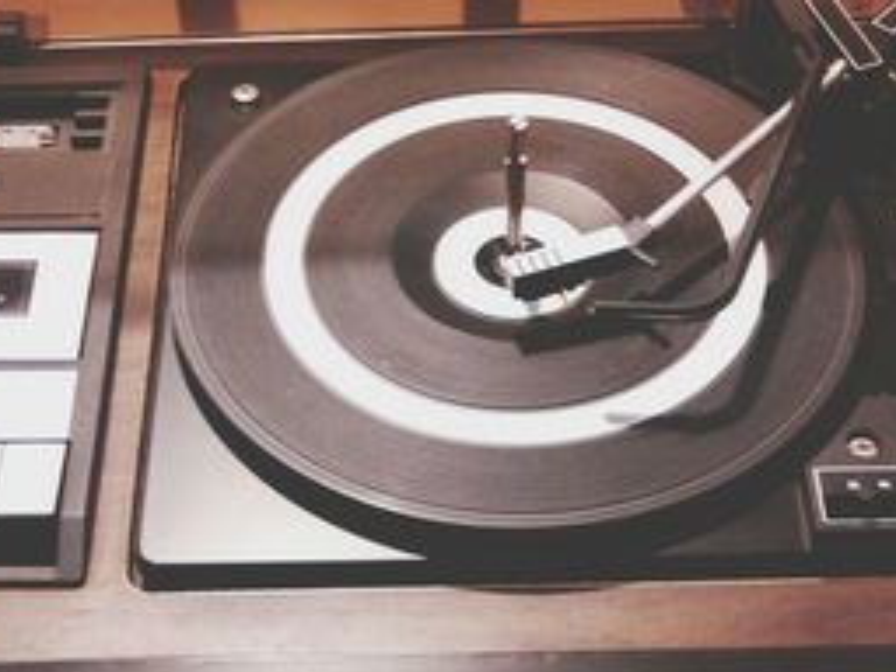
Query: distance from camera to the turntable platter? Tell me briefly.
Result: 0.950 m.
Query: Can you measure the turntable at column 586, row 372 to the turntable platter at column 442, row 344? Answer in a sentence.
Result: The distance is about 0.058 m.
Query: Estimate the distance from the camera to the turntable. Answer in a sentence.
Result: Its depth is about 0.940 m.
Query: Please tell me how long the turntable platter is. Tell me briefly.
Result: Around 0.272 m long.
